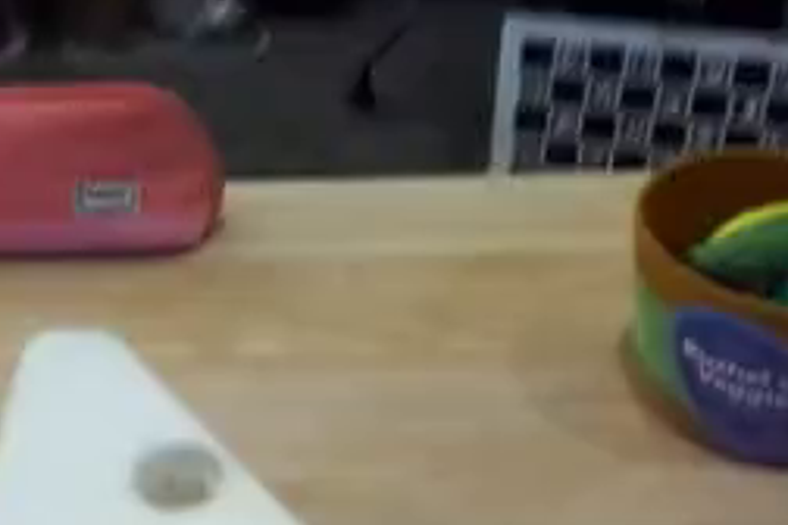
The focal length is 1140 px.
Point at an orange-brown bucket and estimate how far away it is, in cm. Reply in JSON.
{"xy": [770, 339], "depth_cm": 47.4}
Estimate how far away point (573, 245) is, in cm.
68.1
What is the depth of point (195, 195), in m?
0.68
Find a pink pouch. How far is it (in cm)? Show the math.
Pixel: (20, 170)
Edges: (20, 86), (23, 255)
Size in the image = sqrt((23 - 20)^2 + (255 - 86)^2) = 169 px
Real size ≈ 10.1 cm
Distance = focal length * real size / size in the image = 1140 * 10.1 / 169 = 68.1 cm
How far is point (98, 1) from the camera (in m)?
3.27
